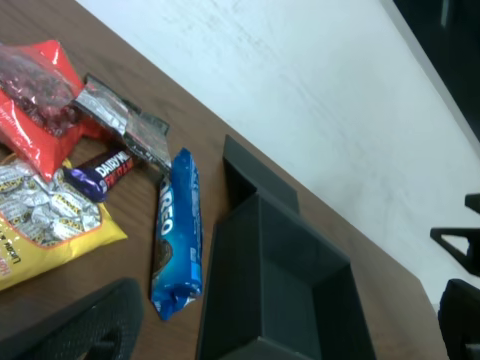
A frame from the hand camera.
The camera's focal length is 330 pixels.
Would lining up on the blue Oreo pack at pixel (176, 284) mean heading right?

No

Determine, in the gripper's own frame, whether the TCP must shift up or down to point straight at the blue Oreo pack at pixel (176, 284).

down

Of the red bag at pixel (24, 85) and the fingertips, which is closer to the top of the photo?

The red bag at pixel (24, 85)

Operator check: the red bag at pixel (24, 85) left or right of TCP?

left

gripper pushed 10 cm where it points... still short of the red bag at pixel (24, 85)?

Yes

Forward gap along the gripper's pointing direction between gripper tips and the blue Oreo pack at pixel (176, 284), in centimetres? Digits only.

13.9

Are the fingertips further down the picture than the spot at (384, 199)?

Yes

